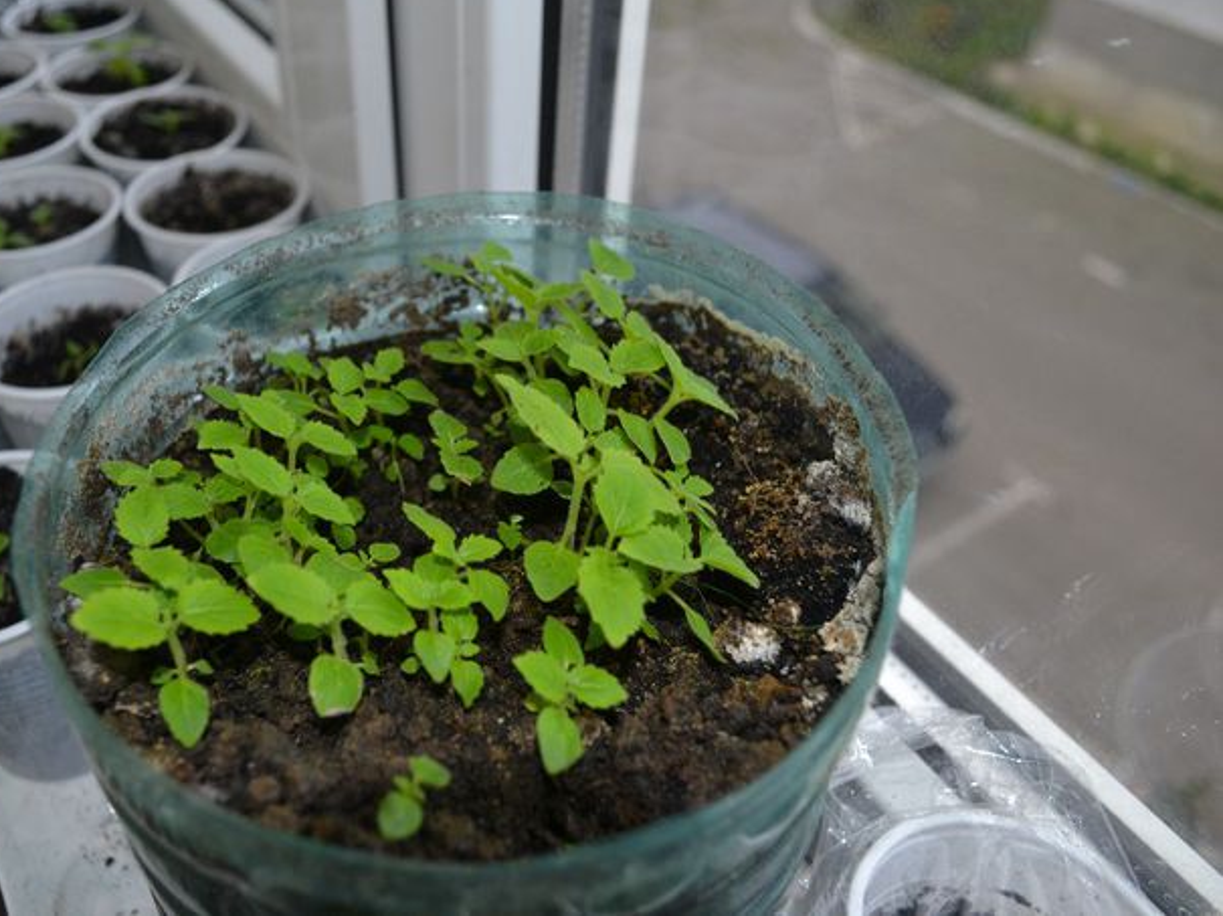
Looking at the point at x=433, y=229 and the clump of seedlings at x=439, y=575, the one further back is the point at x=433, y=229.
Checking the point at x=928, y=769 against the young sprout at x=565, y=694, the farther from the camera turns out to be the point at x=928, y=769.
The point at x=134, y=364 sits 35.5cm from the camera.
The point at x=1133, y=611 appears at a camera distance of 40.7cm.
